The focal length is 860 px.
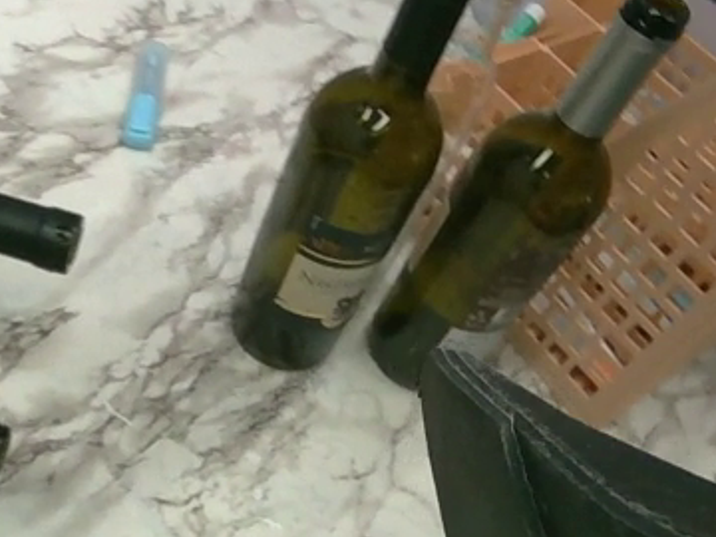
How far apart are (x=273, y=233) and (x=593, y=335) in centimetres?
23.3

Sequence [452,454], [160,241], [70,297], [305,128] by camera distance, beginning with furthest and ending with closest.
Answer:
[160,241] > [70,297] > [305,128] > [452,454]

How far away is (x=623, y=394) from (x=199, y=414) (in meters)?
0.276

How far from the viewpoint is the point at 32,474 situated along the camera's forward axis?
0.464 metres

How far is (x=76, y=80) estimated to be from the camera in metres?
0.661

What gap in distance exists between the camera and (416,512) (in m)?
0.535

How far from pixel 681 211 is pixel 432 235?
137mm

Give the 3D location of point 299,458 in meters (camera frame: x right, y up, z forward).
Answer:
(-0.037, -0.116, 0.528)

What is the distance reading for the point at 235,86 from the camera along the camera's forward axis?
2.349 ft

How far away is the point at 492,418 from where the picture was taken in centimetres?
11.6

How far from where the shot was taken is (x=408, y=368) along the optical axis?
22.47 inches

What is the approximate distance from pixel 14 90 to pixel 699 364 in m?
0.562

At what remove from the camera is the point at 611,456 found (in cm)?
10.2

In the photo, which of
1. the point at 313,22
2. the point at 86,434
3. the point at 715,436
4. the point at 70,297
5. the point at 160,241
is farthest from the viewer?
the point at 313,22

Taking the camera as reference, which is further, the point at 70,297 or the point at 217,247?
the point at 217,247

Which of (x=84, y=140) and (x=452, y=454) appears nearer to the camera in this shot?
(x=452, y=454)

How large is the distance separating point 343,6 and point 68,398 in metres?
0.497

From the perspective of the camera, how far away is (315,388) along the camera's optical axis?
1.848 ft

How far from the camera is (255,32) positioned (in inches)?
30.30

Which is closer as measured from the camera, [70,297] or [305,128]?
[305,128]

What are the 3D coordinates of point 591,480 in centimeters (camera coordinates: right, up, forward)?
(2.3, -2.2, 9.2)

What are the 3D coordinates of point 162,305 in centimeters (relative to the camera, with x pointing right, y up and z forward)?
(-13.1, -2.4, 56.1)

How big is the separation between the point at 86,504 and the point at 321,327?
17.0 cm
